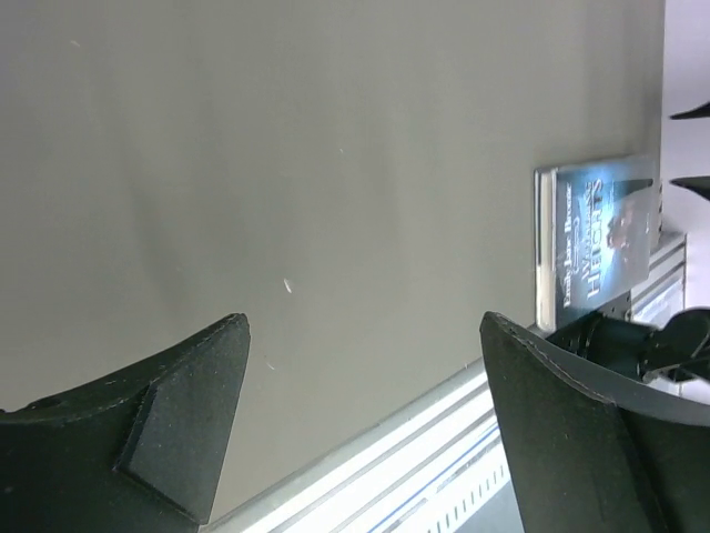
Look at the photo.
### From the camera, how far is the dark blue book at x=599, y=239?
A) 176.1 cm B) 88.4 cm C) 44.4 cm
C)

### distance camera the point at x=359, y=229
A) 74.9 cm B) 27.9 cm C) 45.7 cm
B)

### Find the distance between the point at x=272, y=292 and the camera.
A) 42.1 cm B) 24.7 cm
B)

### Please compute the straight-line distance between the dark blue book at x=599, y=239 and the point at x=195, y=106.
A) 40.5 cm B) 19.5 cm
A)

